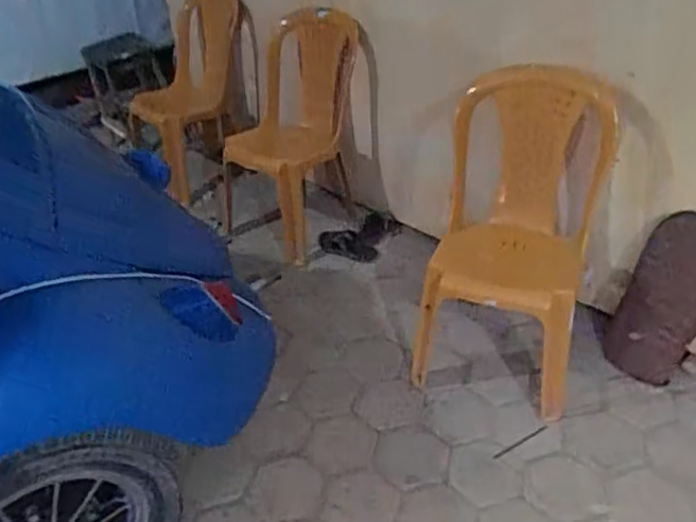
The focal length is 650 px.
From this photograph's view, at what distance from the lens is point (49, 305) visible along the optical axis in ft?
4.080

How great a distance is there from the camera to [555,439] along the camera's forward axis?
68.39 inches

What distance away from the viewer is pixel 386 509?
5.304 feet

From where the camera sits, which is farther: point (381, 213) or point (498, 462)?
point (381, 213)

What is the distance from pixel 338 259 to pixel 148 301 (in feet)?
3.865

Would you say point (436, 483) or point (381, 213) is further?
point (381, 213)

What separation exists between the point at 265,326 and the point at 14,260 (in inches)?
27.82

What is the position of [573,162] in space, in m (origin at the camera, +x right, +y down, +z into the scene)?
(0.601, -0.262, 1.721)

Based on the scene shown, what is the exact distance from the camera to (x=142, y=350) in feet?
4.291

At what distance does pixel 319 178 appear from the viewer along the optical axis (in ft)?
9.304

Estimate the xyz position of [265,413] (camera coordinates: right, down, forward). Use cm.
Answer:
(-24.4, 45.1, 191.2)

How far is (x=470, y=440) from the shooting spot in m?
1.787

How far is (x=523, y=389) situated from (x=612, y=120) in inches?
31.25

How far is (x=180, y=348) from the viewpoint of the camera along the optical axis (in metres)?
1.355

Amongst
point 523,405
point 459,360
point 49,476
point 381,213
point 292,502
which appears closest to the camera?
point 49,476

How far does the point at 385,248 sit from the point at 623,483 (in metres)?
1.224

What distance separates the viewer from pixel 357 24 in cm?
208.8

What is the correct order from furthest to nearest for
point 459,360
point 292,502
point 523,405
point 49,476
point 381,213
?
point 381,213 → point 459,360 → point 523,405 → point 292,502 → point 49,476

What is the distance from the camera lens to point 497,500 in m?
1.631

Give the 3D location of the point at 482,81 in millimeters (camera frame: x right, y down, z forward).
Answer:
(359, -482, 1730)

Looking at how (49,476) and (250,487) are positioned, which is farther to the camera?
(250,487)

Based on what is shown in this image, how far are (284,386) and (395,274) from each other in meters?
0.655

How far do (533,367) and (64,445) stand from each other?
1.418 m
